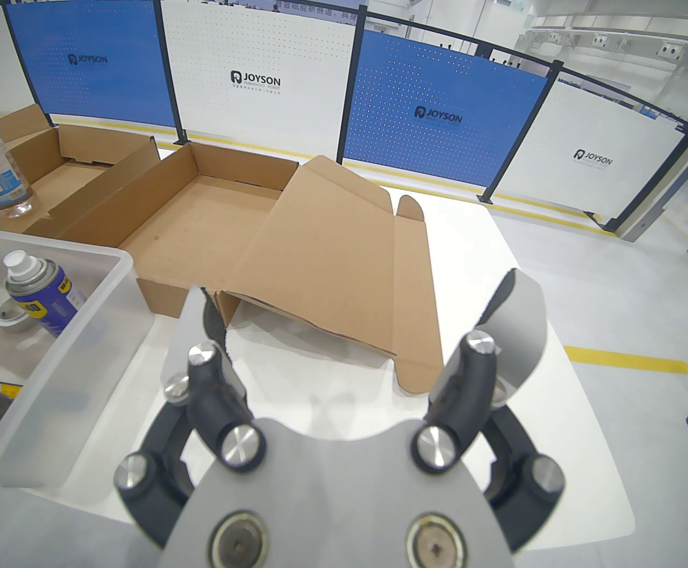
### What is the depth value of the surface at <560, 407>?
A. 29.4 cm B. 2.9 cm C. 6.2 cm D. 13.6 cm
A

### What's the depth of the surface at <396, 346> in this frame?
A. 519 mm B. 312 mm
B

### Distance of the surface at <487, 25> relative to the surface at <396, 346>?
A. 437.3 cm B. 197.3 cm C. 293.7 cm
C

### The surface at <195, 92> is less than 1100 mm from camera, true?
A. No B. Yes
A

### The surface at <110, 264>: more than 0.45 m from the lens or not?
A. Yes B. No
B

